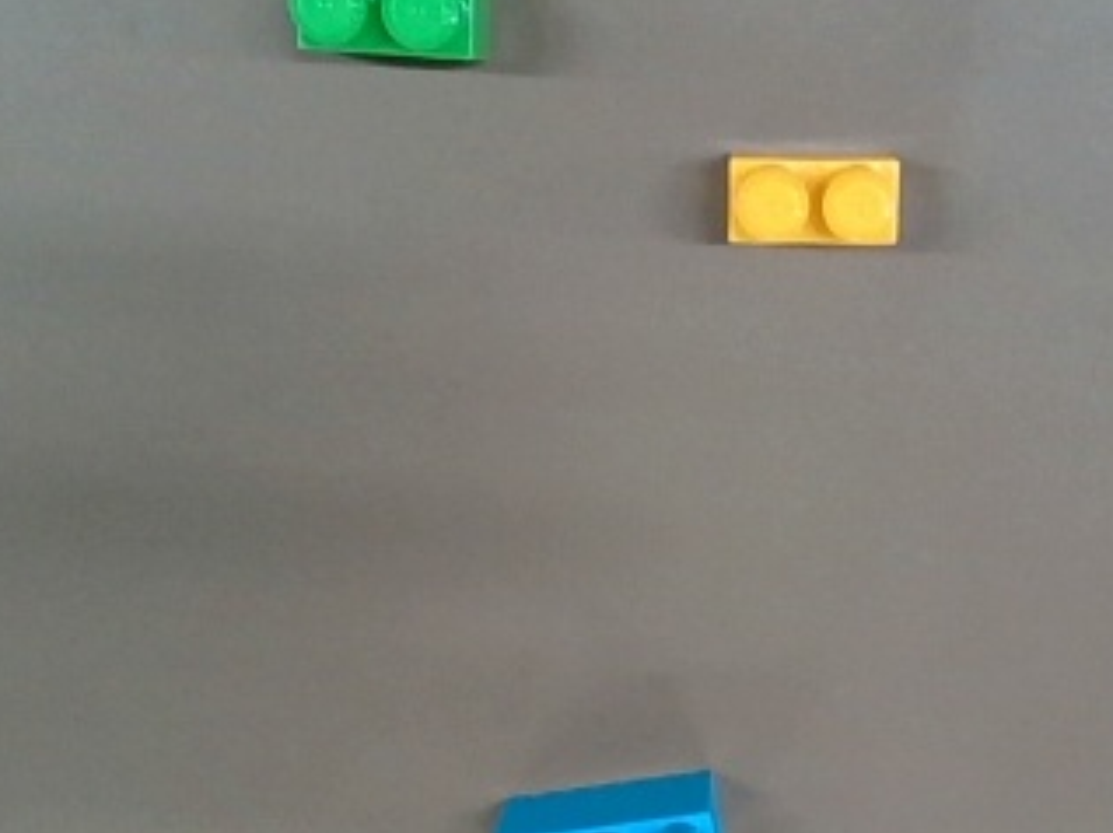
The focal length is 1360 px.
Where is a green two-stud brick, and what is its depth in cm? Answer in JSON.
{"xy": [404, 12], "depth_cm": 46.3}
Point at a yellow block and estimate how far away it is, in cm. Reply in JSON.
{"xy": [785, 204], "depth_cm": 49.0}
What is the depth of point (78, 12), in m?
0.513
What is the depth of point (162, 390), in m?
0.556
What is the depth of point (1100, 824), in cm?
61.3
